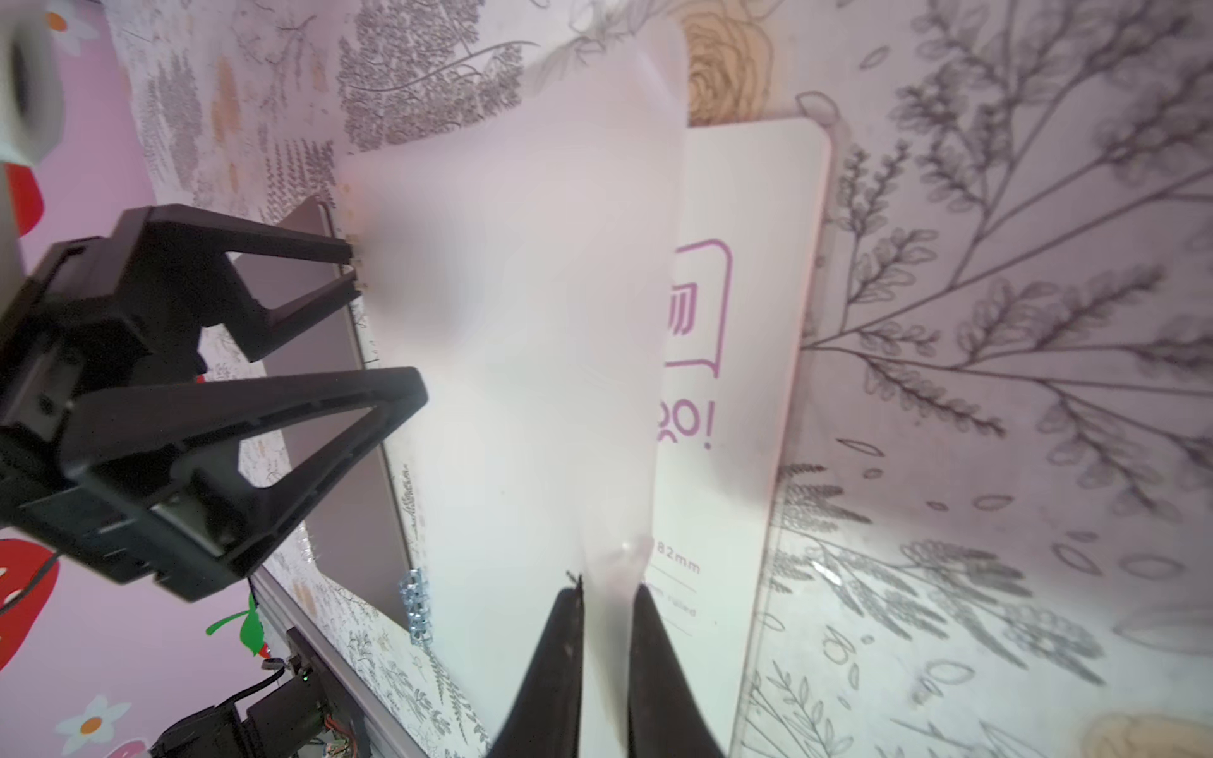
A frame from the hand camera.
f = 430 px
Q1. If the camera focused exactly on the thin white lined page, would the cream-white spiral notebook be blurred because it lies behind the focus or in front of the focus?
1: in front of the focus
2: behind the focus
A1. 1

Q2. If you set aside whichever of the thin white lined page and the cream-white spiral notebook is farther from the camera, is the cream-white spiral notebook what remains?
1: yes
2: no
A2. 1

Q3. To set a cup at the far right of the pair in the image, next to which object should it go, the cream-white spiral notebook or the thin white lined page?
1: the cream-white spiral notebook
2: the thin white lined page
A3. 1

Q4. For a vector drawn from the thin white lined page to the cream-white spiral notebook in image coordinates, does its horizontal component point right or left?
1: left
2: right
A4. 2

